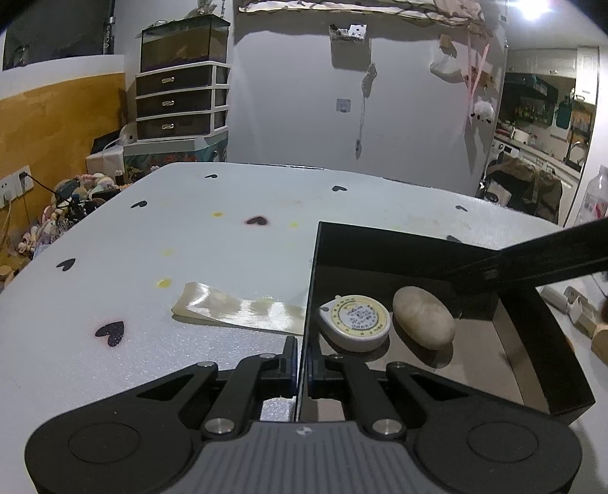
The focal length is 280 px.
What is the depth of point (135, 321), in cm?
21.3
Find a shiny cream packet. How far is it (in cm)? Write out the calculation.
Pixel: (243, 310)
Edges: (179, 298), (304, 318)
Apparent size = sqrt((304 - 179)^2 + (318 - 298)^2) = 127 px
Physical size ≈ 11.0 cm
Distance = focal length * physical size / apparent size = 280 * 11.0 / 127 = 24.3 cm
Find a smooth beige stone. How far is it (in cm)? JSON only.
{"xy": [424, 317], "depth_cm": 20.6}
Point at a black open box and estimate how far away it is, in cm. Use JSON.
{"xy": [532, 323], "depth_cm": 18.1}
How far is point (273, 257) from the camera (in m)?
0.307
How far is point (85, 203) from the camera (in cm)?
65.7
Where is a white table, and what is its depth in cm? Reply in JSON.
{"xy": [190, 228], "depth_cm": 34.8}
